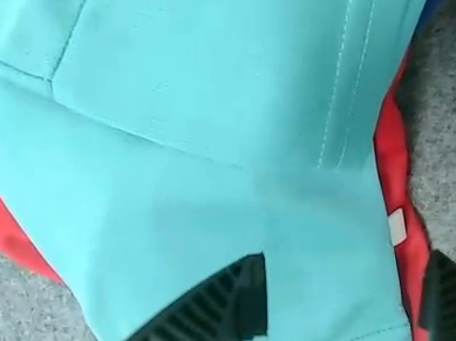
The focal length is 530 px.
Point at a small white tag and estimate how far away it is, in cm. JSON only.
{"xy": [396, 220], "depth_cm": 20.4}
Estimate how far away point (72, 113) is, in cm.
16.2
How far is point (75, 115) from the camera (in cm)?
16.2
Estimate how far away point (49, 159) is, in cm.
17.1
